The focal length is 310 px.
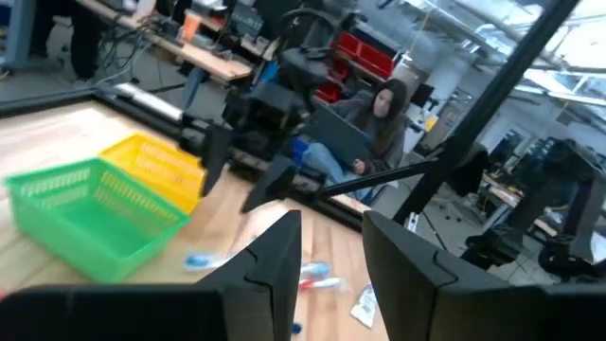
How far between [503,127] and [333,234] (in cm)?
453.6

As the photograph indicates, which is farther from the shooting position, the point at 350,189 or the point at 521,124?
the point at 521,124

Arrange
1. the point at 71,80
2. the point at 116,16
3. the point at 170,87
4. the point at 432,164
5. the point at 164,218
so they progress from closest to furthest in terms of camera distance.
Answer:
1. the point at 164,218
2. the point at 432,164
3. the point at 116,16
4. the point at 71,80
5. the point at 170,87

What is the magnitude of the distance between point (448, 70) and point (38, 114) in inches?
178.89

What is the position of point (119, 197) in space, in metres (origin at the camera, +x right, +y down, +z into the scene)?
(-0.244, 0.032, 0.400)

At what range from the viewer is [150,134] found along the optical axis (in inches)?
25.02

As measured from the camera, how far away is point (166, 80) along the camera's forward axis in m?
3.226

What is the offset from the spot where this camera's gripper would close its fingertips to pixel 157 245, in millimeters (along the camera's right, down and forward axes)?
(-177, 63, 235)

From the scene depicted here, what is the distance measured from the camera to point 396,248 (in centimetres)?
7.6

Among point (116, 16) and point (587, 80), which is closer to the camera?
point (116, 16)

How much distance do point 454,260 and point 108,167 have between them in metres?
0.438

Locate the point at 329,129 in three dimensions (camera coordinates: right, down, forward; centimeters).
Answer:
(13.7, -25.5, 179.1)

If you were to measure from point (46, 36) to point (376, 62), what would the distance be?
139.02 inches

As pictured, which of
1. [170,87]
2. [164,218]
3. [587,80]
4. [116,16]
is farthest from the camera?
[587,80]

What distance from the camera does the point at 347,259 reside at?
59.9 cm

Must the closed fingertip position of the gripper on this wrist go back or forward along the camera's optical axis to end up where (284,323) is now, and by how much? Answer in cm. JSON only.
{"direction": "back", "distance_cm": 3.4}

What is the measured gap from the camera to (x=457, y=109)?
13.684 feet

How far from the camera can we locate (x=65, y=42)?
278.4cm

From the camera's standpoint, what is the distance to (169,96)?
297.3 cm

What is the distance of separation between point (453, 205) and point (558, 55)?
2277mm

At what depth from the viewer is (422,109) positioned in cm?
361.2

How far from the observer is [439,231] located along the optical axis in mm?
3683

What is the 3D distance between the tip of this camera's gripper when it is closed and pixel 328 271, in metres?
0.450

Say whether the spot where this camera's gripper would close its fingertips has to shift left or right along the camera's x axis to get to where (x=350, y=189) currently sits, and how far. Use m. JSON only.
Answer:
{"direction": "right", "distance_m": 0.092}

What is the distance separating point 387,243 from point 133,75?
10.944ft

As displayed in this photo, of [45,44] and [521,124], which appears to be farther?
[521,124]

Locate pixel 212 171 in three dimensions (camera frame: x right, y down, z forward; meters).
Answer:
(-0.094, -0.001, 0.309)
